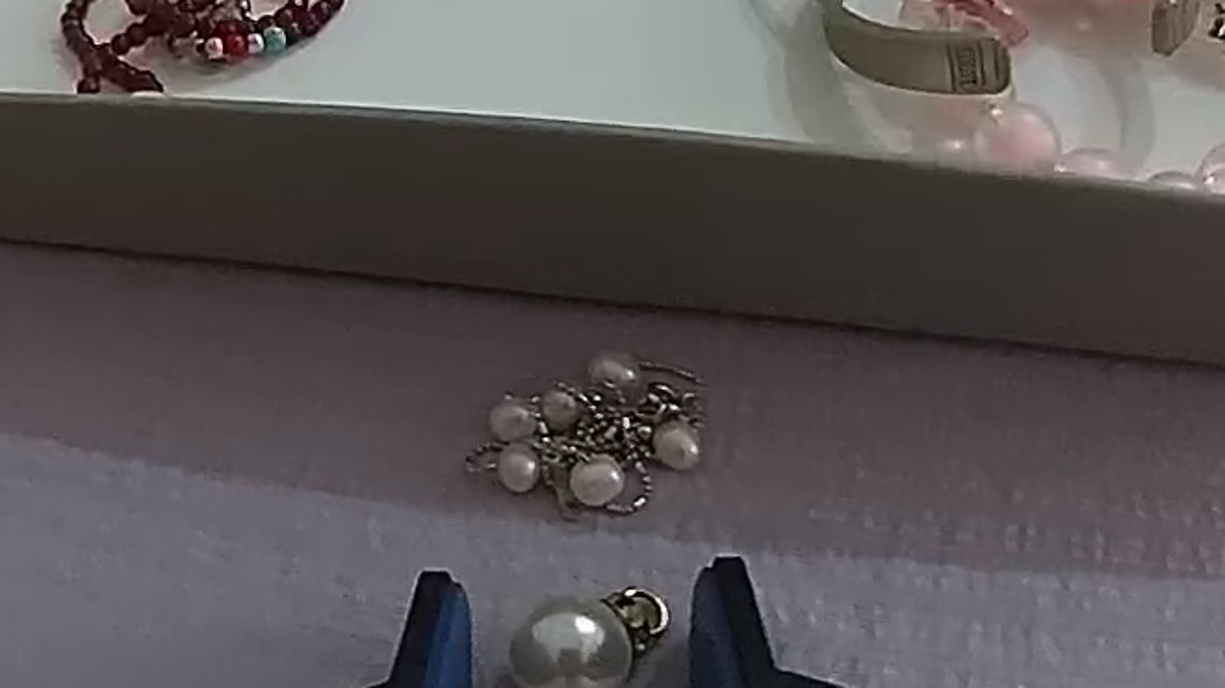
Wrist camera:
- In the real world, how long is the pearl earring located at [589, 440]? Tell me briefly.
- 2.8 cm end to end.
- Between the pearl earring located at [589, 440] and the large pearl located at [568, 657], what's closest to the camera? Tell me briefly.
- The large pearl, I think.
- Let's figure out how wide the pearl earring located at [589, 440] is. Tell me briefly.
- 1.8 cm or so.
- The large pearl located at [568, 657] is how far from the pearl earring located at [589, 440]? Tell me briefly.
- Estimated: 3.2 cm.
